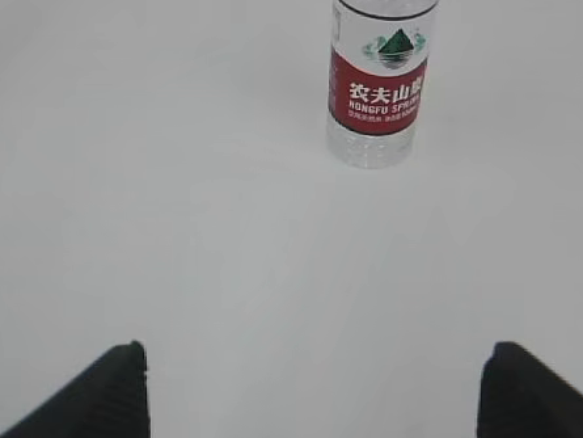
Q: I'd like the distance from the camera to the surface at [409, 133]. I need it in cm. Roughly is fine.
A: ~44 centimeters.
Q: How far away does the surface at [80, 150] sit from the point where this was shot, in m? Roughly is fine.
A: ~0.47 meters.
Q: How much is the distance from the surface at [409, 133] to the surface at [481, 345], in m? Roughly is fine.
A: ~0.15 meters.
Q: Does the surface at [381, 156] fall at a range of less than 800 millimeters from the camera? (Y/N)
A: Y.
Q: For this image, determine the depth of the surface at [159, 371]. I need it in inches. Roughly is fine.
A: ~14 inches.
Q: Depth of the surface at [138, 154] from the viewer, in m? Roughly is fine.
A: ~0.46 meters.
